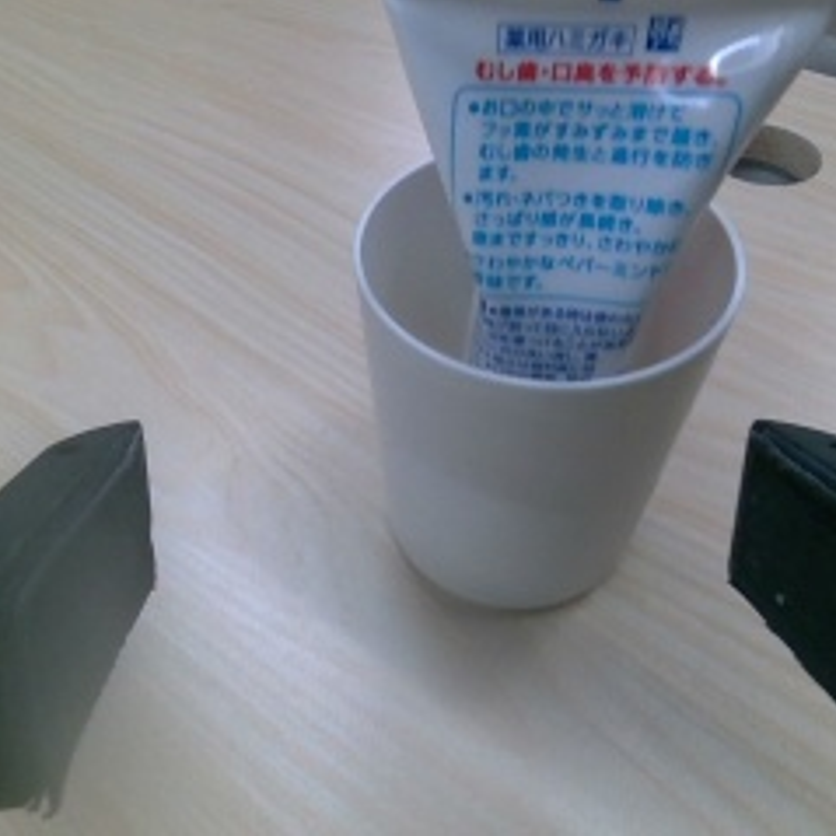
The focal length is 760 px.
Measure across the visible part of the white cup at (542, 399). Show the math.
Physical size ≈ 6.2 cm
Edges: (373, 372), (684, 422)
Apparent size = √((684 − 373)² + (422 − 372)²) = 315 px
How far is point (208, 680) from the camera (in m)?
0.200
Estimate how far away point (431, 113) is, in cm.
11.4
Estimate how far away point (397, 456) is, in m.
0.174
